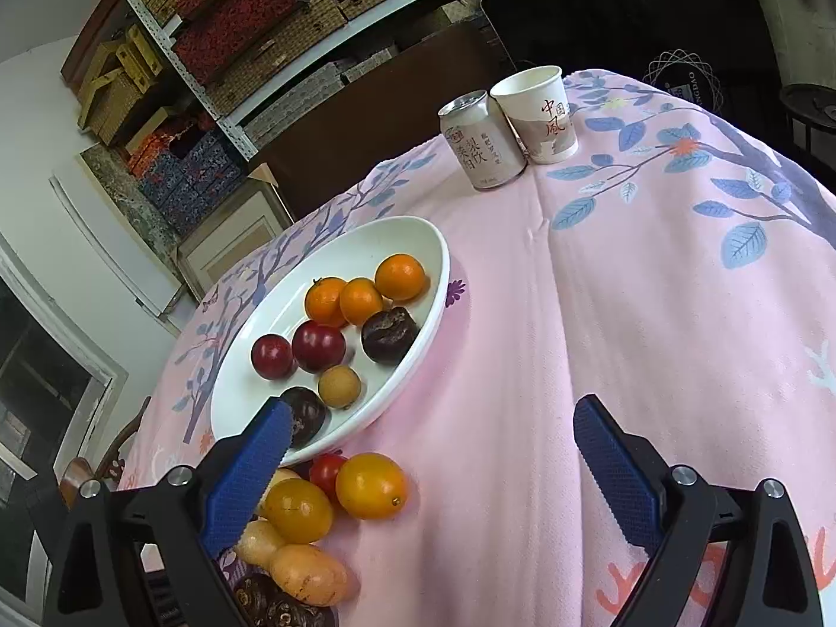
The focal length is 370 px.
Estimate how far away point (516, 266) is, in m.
0.26
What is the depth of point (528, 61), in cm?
82.8
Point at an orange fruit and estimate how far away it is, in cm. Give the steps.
Location: (400, 275)
Opposite edges: (379, 291), (420, 264)
Size in pixels = sqrt((420 - 379)**2 + (291 - 264)**2) = 49 px
Physical size ~ 3.8 cm
Depth = focal length * physical size / size in pixels = 370 * 3.8 / 49 = 28.7 cm
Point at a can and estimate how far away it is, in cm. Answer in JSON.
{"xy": [476, 128], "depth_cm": 31.4}
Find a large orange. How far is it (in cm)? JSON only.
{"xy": [321, 302], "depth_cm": 29.5}
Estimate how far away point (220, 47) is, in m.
0.78
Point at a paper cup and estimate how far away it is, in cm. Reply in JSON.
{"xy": [532, 99], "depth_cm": 27.9}
